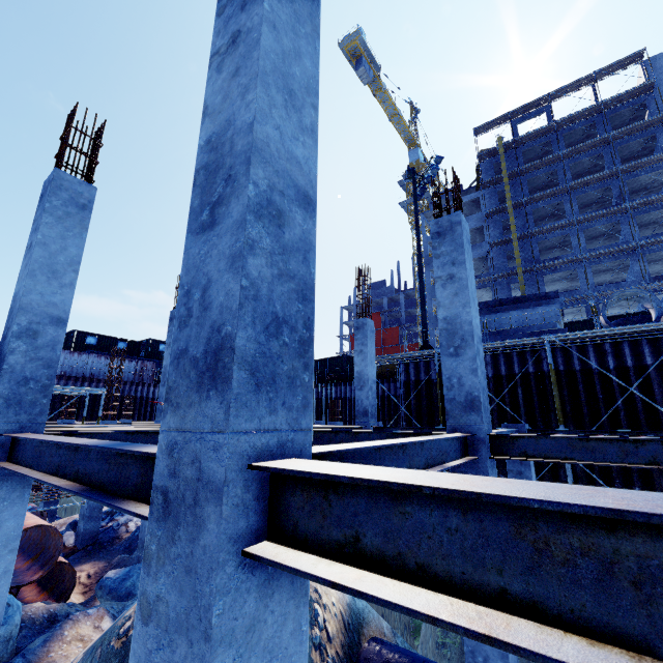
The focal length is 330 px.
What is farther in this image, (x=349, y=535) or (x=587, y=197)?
(x=587, y=197)

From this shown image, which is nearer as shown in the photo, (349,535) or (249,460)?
(349,535)

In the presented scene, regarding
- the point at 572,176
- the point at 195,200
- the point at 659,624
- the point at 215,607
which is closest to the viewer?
the point at 659,624

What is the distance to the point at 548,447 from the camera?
16.6 feet

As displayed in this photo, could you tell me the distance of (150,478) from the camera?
2.30 meters

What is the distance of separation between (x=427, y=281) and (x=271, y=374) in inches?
1710

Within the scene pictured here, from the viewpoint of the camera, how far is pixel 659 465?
14.2 feet

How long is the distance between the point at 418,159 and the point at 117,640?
70.3m

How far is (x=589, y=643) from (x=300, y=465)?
3.50 feet

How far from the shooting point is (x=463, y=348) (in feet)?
19.2

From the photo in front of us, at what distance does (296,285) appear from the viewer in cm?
206

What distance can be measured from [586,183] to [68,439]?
4495cm

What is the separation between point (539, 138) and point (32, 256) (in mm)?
48421

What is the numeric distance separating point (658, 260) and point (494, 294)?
1515 cm

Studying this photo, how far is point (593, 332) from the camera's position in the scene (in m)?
11.4

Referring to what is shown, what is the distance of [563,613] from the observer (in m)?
0.93

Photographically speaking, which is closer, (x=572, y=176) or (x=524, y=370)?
(x=524, y=370)

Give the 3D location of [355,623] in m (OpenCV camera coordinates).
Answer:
(0.30, 3.59, 4.08)

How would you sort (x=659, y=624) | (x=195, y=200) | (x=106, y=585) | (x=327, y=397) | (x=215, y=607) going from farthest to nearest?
(x=327, y=397) > (x=106, y=585) > (x=195, y=200) > (x=215, y=607) > (x=659, y=624)

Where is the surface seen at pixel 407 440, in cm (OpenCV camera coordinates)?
(80, 114, 347)

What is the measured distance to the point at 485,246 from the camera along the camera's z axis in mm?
39344

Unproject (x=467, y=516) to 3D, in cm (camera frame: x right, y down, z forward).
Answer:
(46, 62, 111)

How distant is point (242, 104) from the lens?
2.09 metres
